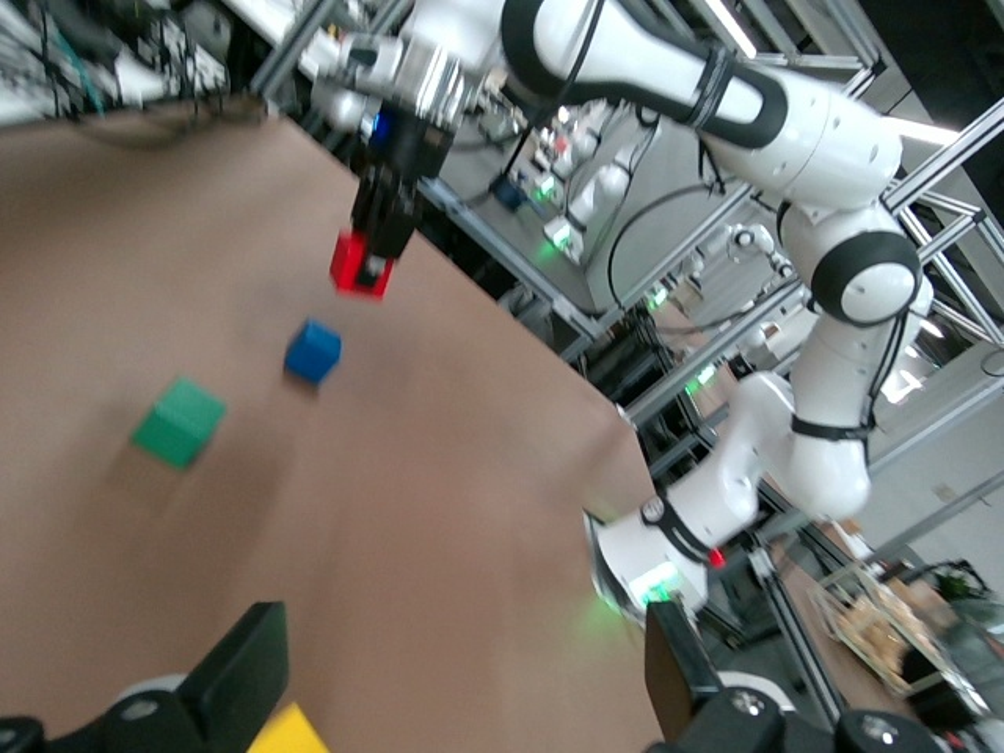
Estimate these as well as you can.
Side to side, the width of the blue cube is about 59 mm.
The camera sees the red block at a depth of 609 mm.
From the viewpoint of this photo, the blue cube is 735 mm away.
